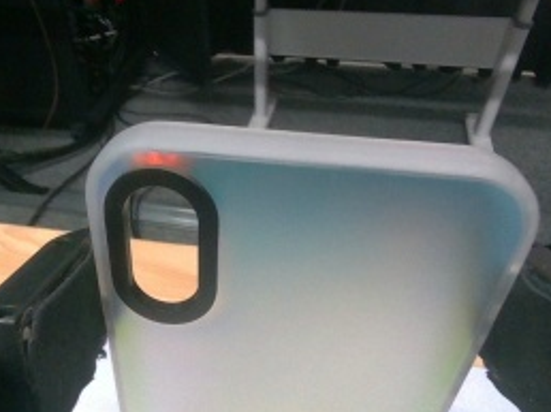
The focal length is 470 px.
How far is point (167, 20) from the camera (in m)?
1.683
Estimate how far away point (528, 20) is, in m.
1.265
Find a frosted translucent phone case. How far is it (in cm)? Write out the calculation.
Position in the image: (342, 349)
Edge pixels: (103, 302), (502, 302)
Apparent size = 502 - 103 = 399 px
Real size ~ 6.9 cm
Distance = focal length * real size / apparent size = 470 * 6.9 / 399 = 8.1 cm
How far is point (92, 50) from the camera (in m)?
1.587
